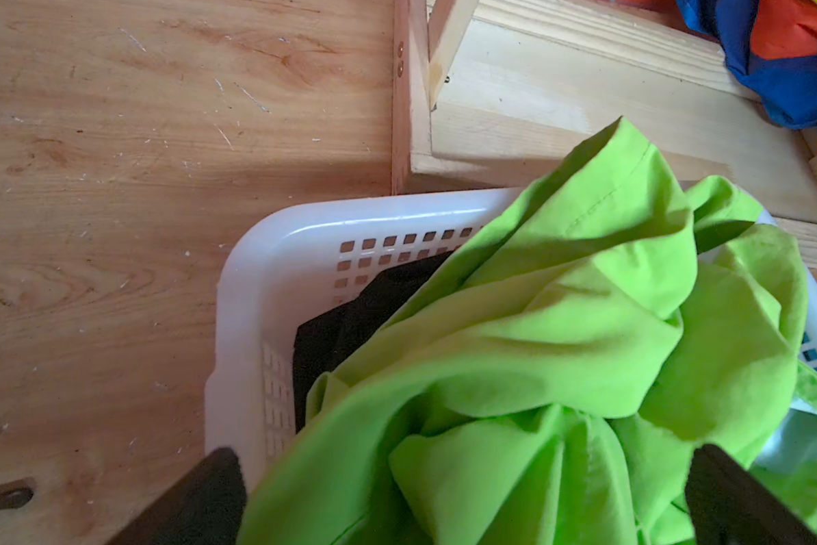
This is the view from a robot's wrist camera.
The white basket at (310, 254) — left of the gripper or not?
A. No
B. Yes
B
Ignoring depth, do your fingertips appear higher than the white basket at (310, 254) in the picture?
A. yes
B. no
B
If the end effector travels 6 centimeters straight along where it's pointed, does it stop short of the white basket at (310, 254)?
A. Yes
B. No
A
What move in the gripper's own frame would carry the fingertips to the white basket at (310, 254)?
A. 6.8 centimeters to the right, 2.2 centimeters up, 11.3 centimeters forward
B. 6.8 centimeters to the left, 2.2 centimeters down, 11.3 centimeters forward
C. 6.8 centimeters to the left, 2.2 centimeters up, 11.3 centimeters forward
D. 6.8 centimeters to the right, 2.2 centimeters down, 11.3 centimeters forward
B
